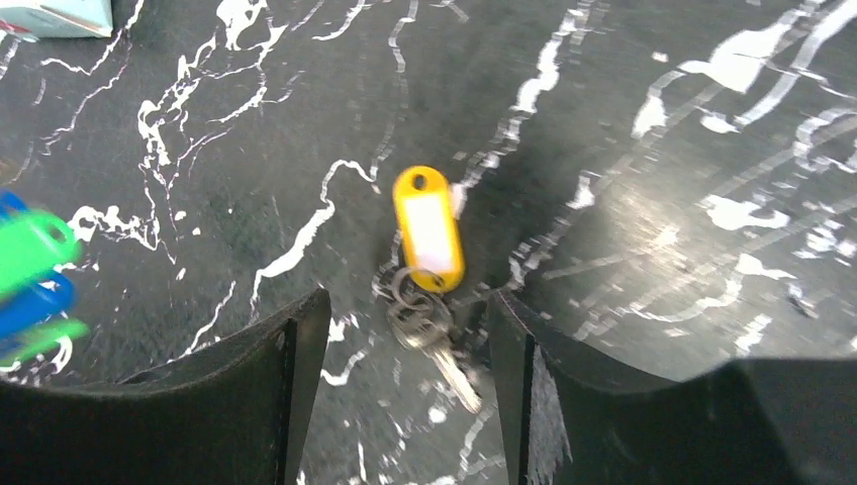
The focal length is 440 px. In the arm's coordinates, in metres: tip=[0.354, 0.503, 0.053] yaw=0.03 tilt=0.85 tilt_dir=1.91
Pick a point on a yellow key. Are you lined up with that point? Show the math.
Yellow key: pixel (420, 189)
Going straight down, the gripper lands at: (429, 287)
Error right in the image ~ -0.004 m
Error up in the image ~ 0.038 m
Image right, in the arm's axes = (cos(yaw), sin(yaw)) = (cos(0.03), sin(0.03)) = (1.000, 0.030)
Image up, in the arm's axes = (-sin(yaw), cos(yaw)) = (-0.030, 1.000)
Move = error right * image right + error up * image up = -0.004 * (1.000, 0.030) + 0.038 * (-0.030, 1.000) = (-0.005, 0.038) m
Goal = tip + move = (0.354, 0.503) + (-0.005, 0.038) = (0.349, 0.541) m
Length of the move = sqrt((-0.005)**2 + 0.038**2) = 0.038 m
Lined up (within 0.02 m)? 0.038 >= 0.02, so no
